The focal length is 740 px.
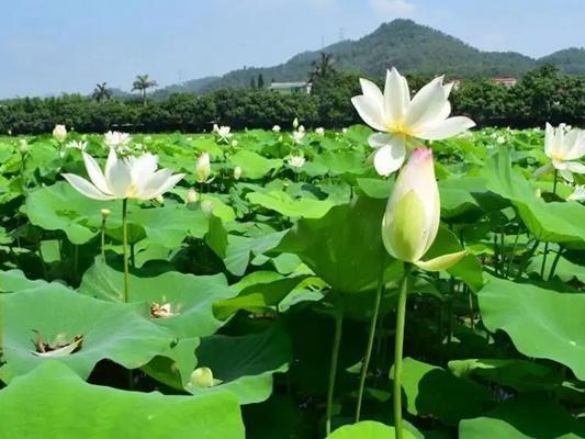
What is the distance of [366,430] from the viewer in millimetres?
811

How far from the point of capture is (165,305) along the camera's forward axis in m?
1.49

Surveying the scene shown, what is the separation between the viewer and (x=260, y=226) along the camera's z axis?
2437 millimetres

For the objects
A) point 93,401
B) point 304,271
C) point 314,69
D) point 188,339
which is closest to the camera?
point 93,401

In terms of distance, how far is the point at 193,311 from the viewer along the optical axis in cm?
136

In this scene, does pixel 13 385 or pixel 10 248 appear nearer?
pixel 13 385

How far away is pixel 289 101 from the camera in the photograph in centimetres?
3044

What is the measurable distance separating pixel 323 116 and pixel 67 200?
27.3 meters

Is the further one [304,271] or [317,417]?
[304,271]

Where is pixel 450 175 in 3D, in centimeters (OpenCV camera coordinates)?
(43, -12, 205)

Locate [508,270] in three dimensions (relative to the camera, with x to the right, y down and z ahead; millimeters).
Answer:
(504, 119, 1740)

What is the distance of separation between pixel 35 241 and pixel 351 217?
1.61 metres

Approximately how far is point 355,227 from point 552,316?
390 millimetres

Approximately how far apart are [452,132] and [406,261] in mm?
436

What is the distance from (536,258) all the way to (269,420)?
108 cm

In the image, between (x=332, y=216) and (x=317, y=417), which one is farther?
(x=317, y=417)

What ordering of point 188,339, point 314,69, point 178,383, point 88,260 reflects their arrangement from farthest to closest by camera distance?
point 314,69 → point 88,260 → point 188,339 → point 178,383

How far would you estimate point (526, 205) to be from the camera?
1.40 m

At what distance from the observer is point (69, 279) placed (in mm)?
2070

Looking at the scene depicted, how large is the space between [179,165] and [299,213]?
192cm

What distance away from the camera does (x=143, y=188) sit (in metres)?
1.43

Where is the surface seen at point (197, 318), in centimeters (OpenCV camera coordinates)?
(-17, 18, 132)

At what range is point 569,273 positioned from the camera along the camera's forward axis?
184cm
